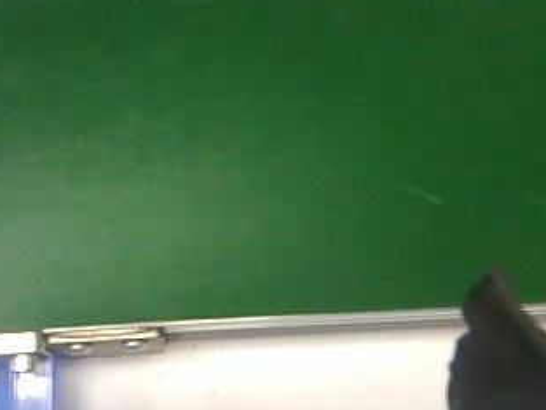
How far is the surface at (x=334, y=47) from where the picture was taken (cm)?

26.1 centimeters

Does the surface at (x=243, y=356) sit beyond the 60 centimeters mark from the camera?

no

Find the distance between the surface at (x=264, y=281) and the camera. [cm]

24.2 centimeters

What's the z-distance of the surface at (x=82, y=229) from the camera (cm)?

23.9 centimeters

How far off is the surface at (x=306, y=178) from whoever took this picture (cm)?

25.1 centimeters

Say whether the surface at (x=410, y=280) is located less than 10 centimeters from the camera that shot this.

no

How far is the surface at (x=102, y=307) from me, looking through this camera (cm)?

23.5 centimeters

